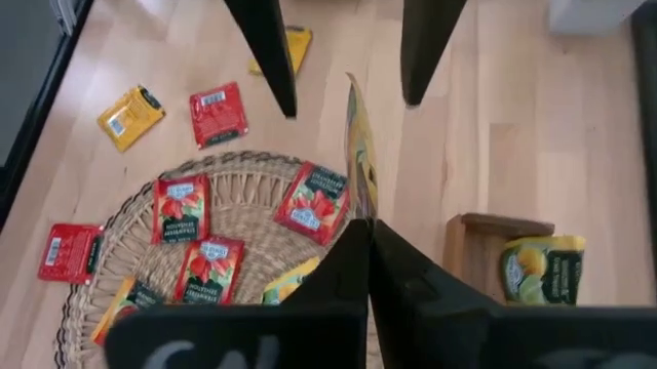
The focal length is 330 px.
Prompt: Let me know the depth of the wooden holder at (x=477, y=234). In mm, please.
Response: It's 330 millimeters away.

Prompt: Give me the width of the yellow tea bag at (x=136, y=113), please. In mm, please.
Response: 74 millimeters

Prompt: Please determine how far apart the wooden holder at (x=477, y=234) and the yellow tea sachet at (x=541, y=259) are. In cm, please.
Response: roughly 6.2 centimeters

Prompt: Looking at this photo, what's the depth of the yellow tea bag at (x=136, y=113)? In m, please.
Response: 0.427 meters from the camera.

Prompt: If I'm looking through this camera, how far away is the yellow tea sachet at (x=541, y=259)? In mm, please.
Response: Around 277 millimeters.

